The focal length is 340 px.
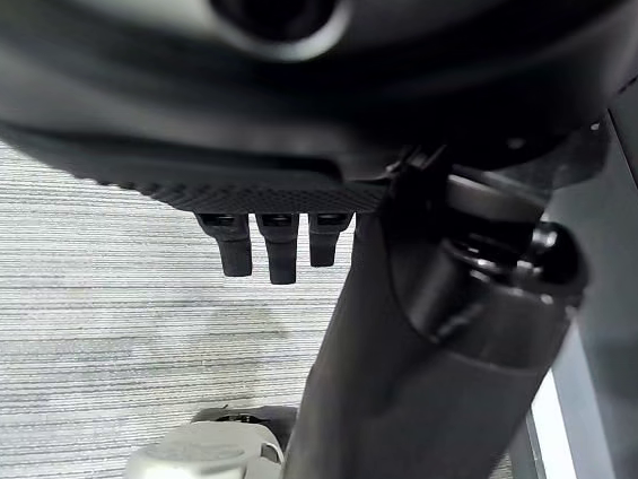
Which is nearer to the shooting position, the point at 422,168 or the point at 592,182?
the point at 422,168

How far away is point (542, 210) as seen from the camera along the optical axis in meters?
0.068

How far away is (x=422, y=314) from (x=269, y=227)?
0.069 m

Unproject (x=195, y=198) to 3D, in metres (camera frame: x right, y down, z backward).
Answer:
(-0.030, -0.010, -0.084)

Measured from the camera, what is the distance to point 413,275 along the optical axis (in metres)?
0.073

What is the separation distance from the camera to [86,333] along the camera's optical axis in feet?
1.827

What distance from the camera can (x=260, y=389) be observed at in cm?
56.0

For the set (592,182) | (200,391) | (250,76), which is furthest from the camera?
(592,182)

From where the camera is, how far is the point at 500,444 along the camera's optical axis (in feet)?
0.252

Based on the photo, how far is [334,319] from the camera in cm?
9.7

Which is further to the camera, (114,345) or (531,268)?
(114,345)

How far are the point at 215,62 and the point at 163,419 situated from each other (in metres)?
0.613

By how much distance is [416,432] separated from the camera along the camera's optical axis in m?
0.078

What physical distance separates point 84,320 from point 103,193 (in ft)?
0.729

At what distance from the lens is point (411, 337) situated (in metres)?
0.073

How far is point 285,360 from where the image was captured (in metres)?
0.578

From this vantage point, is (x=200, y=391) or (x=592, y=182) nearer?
(x=200, y=391)

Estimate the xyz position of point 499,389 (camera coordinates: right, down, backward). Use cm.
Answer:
(3.7, 3.1, -6.9)

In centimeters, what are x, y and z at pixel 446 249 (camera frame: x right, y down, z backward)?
(2.6, 0.2, -7.0)

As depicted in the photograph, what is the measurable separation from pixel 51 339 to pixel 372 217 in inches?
26.02

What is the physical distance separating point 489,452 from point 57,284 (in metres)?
0.684

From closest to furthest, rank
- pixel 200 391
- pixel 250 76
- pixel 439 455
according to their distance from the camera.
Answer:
1. pixel 250 76
2. pixel 439 455
3. pixel 200 391

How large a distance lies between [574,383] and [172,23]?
0.714 metres
